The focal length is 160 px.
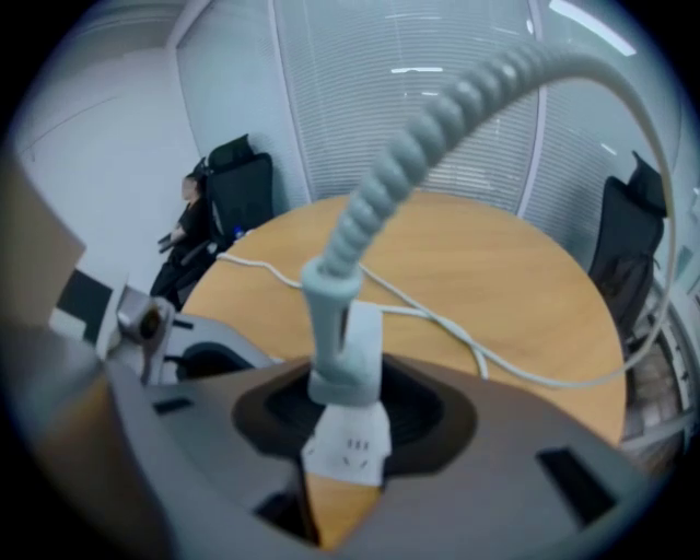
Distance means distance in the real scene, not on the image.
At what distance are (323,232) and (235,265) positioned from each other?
9.20 inches

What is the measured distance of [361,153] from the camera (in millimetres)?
649

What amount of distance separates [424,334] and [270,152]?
3.785 feet

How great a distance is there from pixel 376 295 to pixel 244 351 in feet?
0.588

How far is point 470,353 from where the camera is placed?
0.511 feet

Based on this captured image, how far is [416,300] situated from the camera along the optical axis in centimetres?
22.6

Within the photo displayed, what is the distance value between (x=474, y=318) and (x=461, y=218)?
358mm

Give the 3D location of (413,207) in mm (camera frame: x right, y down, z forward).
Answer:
(196, -225, 498)

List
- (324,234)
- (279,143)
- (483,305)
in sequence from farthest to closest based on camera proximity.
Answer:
(279,143)
(324,234)
(483,305)

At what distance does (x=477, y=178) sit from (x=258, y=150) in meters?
1.184

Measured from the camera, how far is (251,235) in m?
0.471

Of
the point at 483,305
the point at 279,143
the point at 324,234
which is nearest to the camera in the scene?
the point at 483,305

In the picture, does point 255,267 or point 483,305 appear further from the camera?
point 255,267

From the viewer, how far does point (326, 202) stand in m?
0.610

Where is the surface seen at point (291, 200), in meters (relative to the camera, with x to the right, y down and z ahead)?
(-0.406, -0.491, 0.979)

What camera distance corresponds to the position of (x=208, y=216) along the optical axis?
0.935 metres

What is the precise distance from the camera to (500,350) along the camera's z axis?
0.150 meters

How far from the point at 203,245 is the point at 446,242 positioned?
4.079ft

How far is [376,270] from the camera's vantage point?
28.4 cm

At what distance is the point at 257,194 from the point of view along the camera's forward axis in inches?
32.84

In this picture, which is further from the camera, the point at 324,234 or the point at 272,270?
the point at 324,234

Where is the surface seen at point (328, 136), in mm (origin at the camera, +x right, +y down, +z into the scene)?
(-119, -660, 635)

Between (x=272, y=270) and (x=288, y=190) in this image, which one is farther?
(x=288, y=190)
